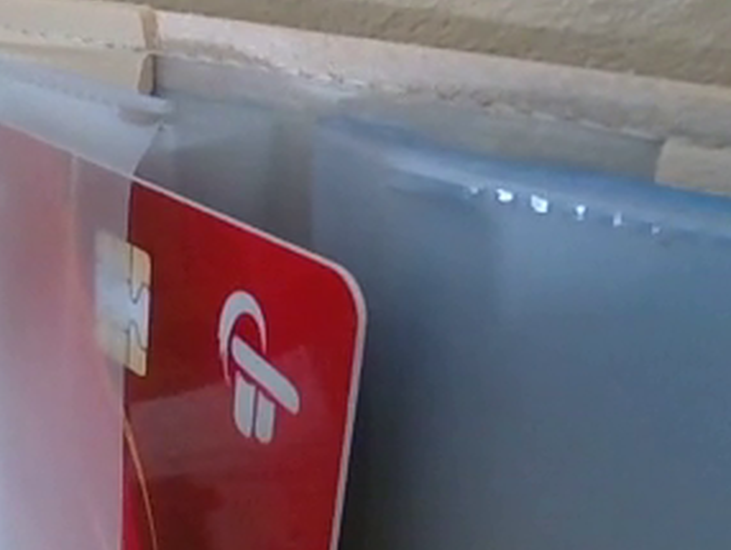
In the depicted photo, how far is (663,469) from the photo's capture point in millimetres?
73

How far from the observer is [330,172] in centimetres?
8.3

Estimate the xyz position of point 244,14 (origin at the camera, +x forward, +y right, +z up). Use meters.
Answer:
(0.085, -0.010, 0.022)

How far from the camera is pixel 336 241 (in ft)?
0.274

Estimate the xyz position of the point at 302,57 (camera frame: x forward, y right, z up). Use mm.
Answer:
(83, -5, 18)

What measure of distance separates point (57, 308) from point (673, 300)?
0.200 ft

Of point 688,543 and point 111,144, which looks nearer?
point 688,543

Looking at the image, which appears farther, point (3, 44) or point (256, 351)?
point (3, 44)

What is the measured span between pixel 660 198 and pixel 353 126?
0.079 ft

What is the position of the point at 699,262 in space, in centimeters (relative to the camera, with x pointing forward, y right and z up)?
(6.9, 2.1, 0.1)

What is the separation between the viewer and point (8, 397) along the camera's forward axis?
113 millimetres

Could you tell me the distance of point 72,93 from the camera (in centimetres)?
9.7

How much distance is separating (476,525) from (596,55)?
37 mm

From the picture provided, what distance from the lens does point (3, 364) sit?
0.112 m

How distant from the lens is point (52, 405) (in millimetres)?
107

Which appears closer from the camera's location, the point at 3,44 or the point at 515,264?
the point at 515,264

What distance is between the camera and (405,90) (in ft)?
0.258

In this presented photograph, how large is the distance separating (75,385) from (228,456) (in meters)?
0.031

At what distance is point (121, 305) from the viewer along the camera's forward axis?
0.089 meters

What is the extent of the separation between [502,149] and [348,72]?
0.046 ft
